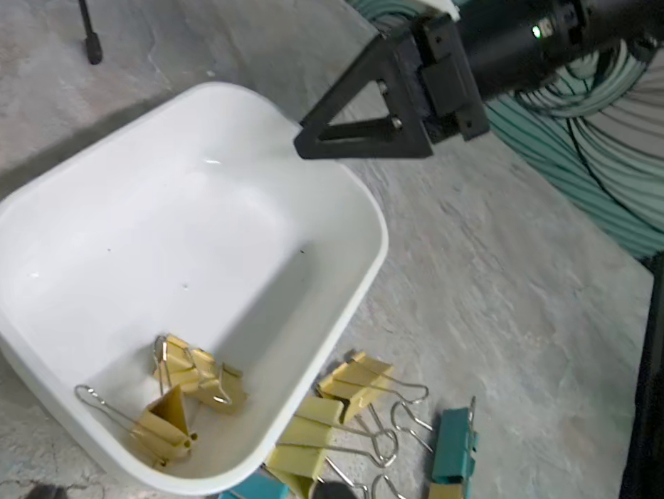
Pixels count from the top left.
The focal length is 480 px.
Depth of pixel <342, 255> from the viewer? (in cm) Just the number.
35.1
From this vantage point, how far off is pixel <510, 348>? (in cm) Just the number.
46.2
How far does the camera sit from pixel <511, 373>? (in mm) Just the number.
444
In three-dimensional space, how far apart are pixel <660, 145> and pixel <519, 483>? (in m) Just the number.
0.470
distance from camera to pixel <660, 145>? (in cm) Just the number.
69.0
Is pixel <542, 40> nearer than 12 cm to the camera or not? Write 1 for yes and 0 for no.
0
